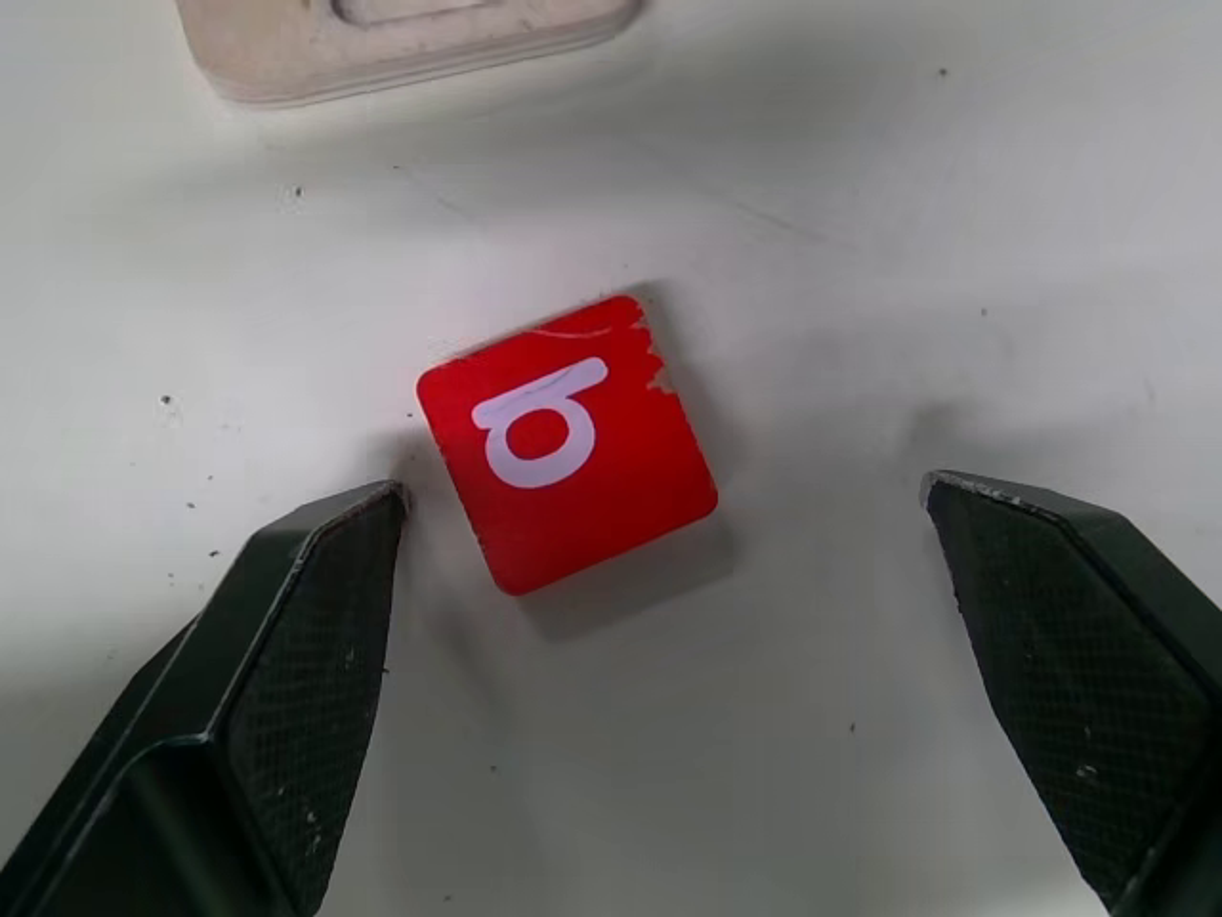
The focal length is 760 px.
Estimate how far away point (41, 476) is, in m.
0.102
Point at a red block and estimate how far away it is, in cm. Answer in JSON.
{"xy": [562, 430], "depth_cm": 9.8}
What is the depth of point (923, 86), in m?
0.118
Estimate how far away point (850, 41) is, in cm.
11.6
